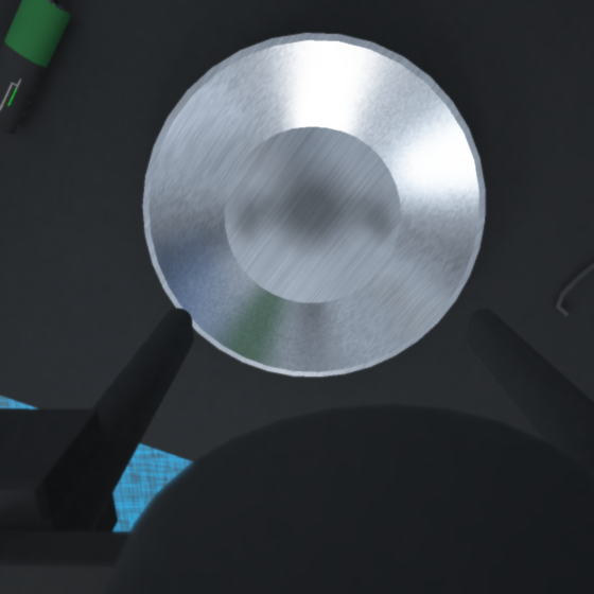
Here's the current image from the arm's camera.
Operator: how much deeper in the frame is the surface at [225, 402] than the surface at [483, 11]
1. 6 inches
2. 3 inches
Robot: 2
Operator: What's the depth of the surface at [166, 133] in this frame?
1. 4 inches
2. 8 inches
3. 5 inches
4. 3 inches
Robot: 2
Operator: please estimate depth for the plate at [314, 205]
1. 30 inches
2. 9 inches
3. 17 inches
4. 53 inches
Robot: 2
Operator: The plate at [314, 205] and the battery at [28, 56]: distance?
1. 1 inch
2. 3 inches
3. 6 inches
Robot: 3
Operator: Not the pixel distance, the real one: how far is the surface at [225, 402] from the surface at [483, 11]?
1. 10 inches
2. 3 inches
3. 2 inches
4. 6 inches
Robot: 1
Operator: Please tell me the depth of the battery at [28, 56] as seen from the camera.
1. 8 inches
2. 11 inches
3. 5 inches
Robot: 1
